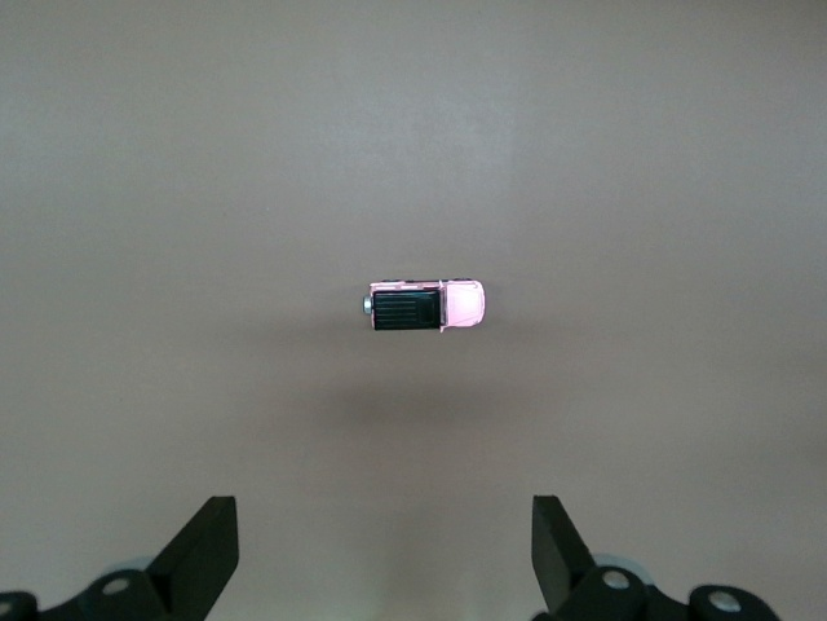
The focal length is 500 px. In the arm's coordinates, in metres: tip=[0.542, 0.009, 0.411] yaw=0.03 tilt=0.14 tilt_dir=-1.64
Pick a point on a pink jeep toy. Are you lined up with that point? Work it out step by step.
Pink jeep toy: at (397, 304)
Where the gripper would land: (412, 296)
Error right in the image ≈ -0.016 m
Error up in the image ≈ -0.008 m
Image right, in the arm's axes = (cos(yaw), sin(yaw)) = (cos(0.03), sin(0.03)) = (1.000, 0.030)
Image up, in the arm's axes = (-sin(yaw), cos(yaw)) = (-0.030, 1.000)
Move = error right × image right + error up × image up = -0.016 × (1.000, 0.030) + (-0.008) × (-0.030, 1.000) = (-0.016, -0.008) m
New position = tip + move = (0.542, 0.009) + (-0.016, -0.008) = (0.526, 0.001) m
Length of the move = √((-0.016)² + (-0.008)²) = 0.018 m
Lined up (within 0.02 m)? 0.018 < 0.02, so yes
